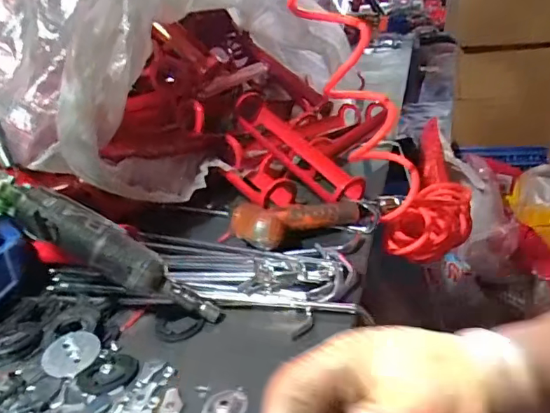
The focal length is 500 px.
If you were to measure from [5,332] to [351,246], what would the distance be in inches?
13.73

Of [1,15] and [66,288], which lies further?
[1,15]

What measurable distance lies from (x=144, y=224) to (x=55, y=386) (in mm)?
298

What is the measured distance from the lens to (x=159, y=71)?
2.271 ft

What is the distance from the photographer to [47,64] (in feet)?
1.952

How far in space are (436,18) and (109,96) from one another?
5.533 ft

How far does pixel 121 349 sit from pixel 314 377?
0.309 metres

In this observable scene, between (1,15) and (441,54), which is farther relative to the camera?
(441,54)

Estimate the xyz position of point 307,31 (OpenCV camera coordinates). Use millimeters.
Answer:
(50, -267, 753)

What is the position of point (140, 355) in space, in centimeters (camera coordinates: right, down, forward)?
(-11.9, 13.3, 45.8)

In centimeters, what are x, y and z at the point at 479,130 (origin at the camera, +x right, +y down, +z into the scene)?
(50.8, -19.0, 119.4)

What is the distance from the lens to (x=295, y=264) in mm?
513

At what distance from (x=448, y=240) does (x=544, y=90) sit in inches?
28.31

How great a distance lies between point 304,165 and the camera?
740mm

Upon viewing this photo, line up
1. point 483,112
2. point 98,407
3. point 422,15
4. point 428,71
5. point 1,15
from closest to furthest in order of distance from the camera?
point 98,407, point 1,15, point 483,112, point 428,71, point 422,15

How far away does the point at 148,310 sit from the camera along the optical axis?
20.33 inches

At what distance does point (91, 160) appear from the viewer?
22.01 inches

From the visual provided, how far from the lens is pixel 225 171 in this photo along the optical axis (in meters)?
0.682

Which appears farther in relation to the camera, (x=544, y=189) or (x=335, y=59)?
(x=544, y=189)

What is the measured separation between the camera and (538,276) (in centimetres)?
88.0

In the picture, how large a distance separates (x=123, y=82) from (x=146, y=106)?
5.06 inches

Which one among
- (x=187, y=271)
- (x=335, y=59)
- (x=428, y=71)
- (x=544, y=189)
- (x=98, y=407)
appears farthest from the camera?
(x=428, y=71)

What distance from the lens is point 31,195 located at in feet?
1.504
